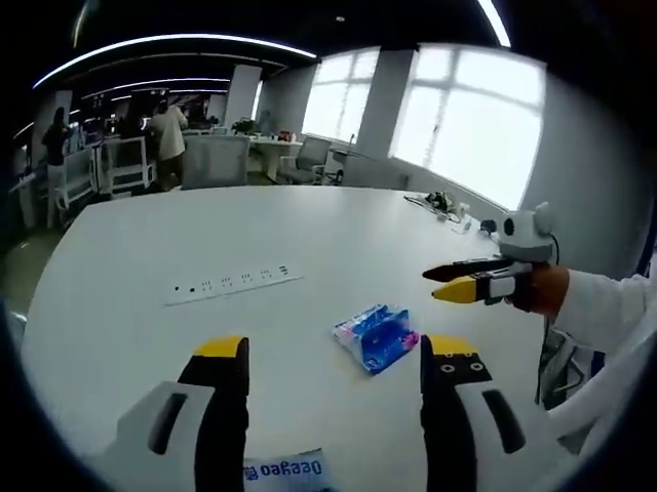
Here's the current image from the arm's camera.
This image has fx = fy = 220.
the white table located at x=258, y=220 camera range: 617 millimetres
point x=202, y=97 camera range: 4109 millimetres
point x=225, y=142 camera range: 1231 millimetres
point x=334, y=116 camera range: 3285 millimetres
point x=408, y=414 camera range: 221 millimetres
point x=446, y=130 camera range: 1954 millimetres
